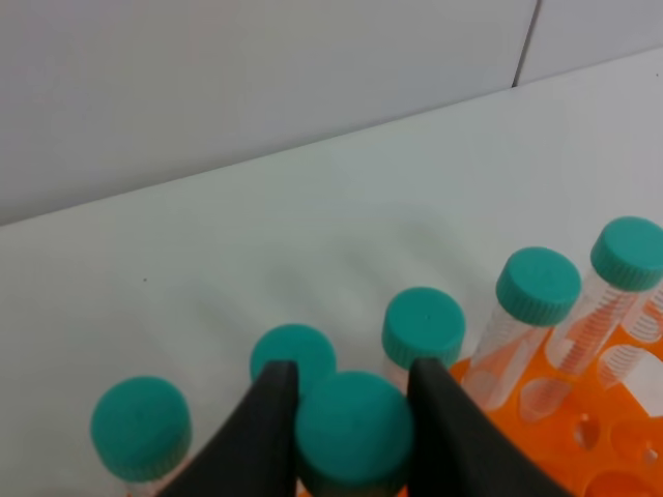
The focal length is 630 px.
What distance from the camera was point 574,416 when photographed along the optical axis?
0.244 metres

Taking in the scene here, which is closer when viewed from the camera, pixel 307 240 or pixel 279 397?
pixel 279 397

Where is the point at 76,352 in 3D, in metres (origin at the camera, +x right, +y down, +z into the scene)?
(-0.119, 0.046, 0.289)

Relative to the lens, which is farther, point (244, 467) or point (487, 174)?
point (487, 174)

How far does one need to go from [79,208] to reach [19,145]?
0.046m

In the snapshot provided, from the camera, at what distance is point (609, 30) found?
0.479 meters

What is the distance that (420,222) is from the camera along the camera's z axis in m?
0.363

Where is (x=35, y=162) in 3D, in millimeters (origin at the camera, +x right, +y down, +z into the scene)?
(-159, -48, 334)

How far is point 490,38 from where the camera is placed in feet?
1.397

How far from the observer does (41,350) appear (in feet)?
0.949

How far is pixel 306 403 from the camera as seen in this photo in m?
0.106

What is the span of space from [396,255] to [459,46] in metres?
0.163

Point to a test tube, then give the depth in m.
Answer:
[354,433], 0.102 m

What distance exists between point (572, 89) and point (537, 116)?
5.0cm

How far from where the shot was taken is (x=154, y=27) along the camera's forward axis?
0.313m

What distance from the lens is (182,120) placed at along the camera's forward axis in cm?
35.8

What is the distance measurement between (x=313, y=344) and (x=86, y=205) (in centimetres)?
24.8

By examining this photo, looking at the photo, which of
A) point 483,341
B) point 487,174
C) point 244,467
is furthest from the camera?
point 487,174
